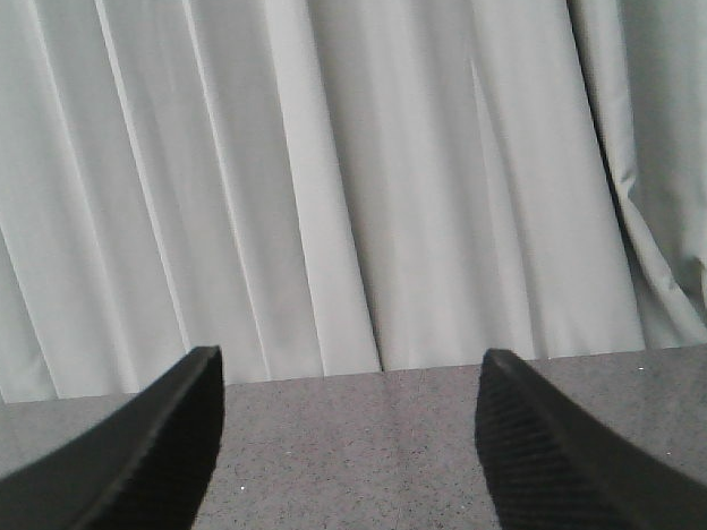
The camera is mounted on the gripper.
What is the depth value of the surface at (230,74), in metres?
About 0.78 m.
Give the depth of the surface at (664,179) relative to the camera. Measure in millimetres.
About 766 mm.
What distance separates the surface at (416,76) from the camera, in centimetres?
About 75 cm.
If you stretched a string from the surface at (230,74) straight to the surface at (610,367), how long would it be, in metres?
About 0.66 m.
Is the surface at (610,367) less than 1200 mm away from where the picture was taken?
Yes.
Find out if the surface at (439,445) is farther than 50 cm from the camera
Yes.
